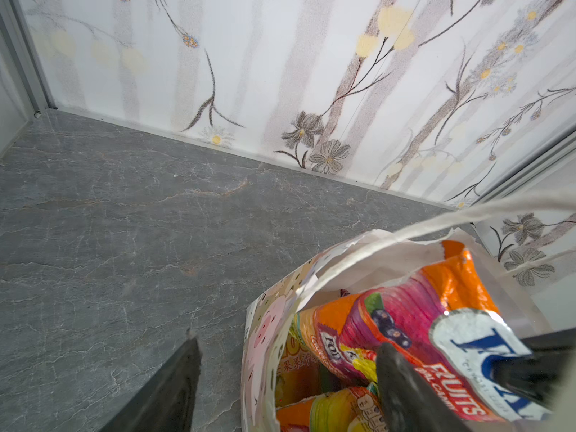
| the point at (x=58, y=322) camera distance | 27.8 centimetres |
| measured depth of the point at (x=66, y=391) | 25.1 centimetres |
| the point at (x=41, y=279) z distance from camera | 29.3 centimetres |
| sensor-to-point at (x=61, y=408) distance | 24.3 centimetres |
| the point at (x=204, y=52) depth (from camera) | 42.8 centimetres |
| camera depth of the point at (x=485, y=341) | 11.1 centimetres |
